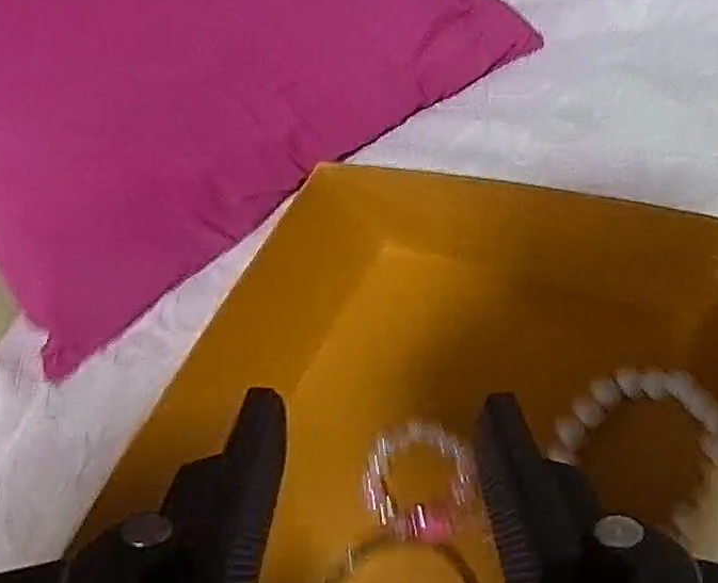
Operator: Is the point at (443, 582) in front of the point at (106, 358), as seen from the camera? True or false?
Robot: true
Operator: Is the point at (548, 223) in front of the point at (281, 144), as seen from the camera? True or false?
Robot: true
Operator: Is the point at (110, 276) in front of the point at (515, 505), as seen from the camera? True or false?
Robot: false
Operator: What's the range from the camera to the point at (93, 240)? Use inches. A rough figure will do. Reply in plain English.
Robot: Roughly 15 inches from the viewpoint.
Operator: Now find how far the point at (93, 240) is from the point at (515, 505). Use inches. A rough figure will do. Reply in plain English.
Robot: ~14 inches
